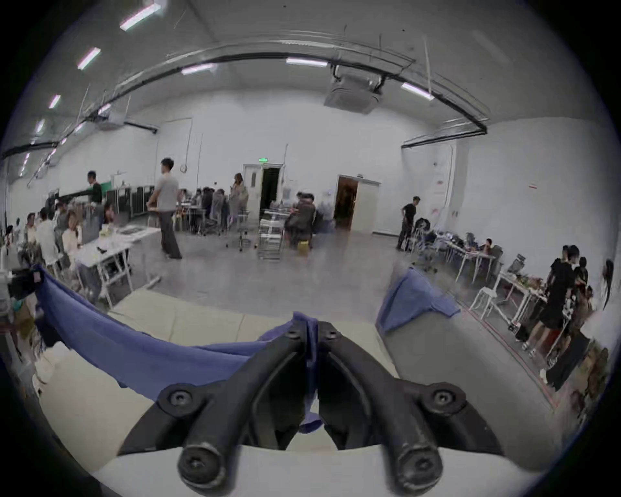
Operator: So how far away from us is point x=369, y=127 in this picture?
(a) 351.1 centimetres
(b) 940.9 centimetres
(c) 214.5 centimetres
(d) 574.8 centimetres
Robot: d
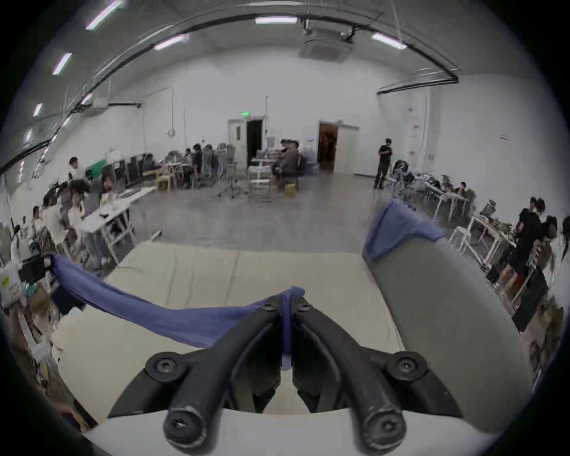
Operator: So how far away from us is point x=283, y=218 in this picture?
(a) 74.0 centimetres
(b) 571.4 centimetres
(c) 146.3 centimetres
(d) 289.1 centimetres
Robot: d
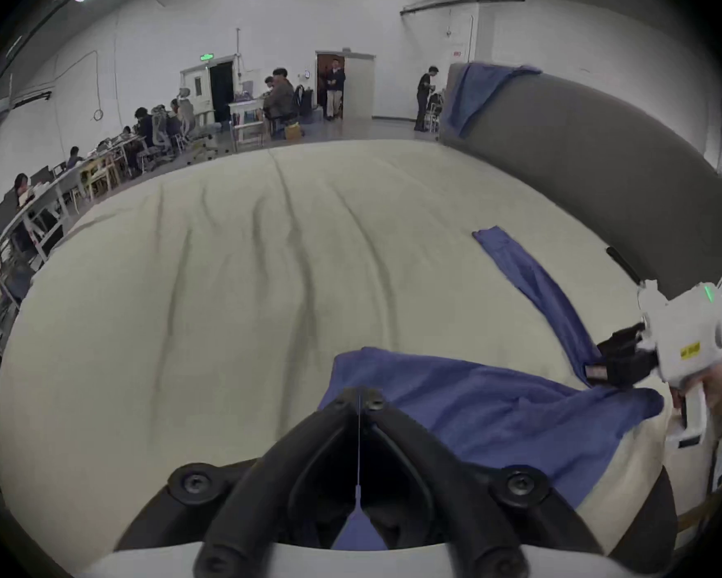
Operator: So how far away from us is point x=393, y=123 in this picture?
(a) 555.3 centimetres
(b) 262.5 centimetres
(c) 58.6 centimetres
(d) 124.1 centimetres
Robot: a
